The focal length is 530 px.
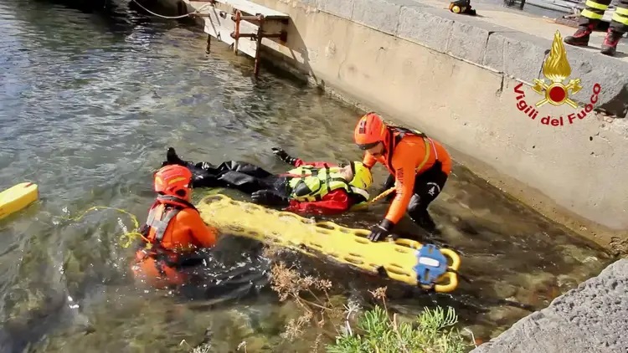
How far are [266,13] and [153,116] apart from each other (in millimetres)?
3173

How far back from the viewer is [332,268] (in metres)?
4.66

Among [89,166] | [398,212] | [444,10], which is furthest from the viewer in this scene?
[444,10]

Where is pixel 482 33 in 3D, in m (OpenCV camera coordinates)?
(2.05, -1.74, 6.38)

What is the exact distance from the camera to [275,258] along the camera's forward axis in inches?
185

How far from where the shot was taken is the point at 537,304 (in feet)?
15.0

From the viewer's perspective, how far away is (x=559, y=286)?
4836 mm

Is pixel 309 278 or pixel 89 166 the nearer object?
pixel 309 278

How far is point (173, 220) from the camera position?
161 inches

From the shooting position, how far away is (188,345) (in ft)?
12.4

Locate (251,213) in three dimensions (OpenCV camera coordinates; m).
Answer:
(-0.60, 0.36, 5.04)

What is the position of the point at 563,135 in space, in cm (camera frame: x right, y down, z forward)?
(269, -45, 568)

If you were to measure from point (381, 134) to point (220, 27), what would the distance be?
6360 mm

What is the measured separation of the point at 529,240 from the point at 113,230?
4.21 meters

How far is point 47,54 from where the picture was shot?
961 cm

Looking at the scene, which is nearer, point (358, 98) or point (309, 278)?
point (309, 278)

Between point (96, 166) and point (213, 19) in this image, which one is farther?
point (213, 19)

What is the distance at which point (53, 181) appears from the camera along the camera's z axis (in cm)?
563

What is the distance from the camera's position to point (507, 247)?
5402 millimetres

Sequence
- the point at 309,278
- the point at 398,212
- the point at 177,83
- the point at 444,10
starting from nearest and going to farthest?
1. the point at 309,278
2. the point at 398,212
3. the point at 444,10
4. the point at 177,83

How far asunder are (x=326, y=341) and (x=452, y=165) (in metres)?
3.83

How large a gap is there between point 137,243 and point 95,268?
41 cm

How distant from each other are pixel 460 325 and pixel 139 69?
24.3 ft
